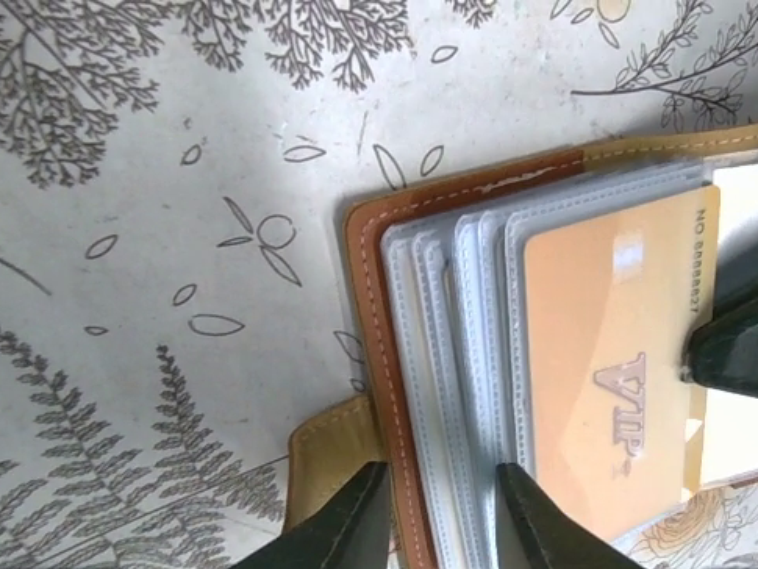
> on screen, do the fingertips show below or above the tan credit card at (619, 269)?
The fingertips appear below the tan credit card at (619, 269) in the 2D image.
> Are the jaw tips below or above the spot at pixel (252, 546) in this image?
The jaw tips appear above the spot at pixel (252, 546) in the image.
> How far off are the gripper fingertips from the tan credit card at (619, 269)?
I'd put it at 57mm.
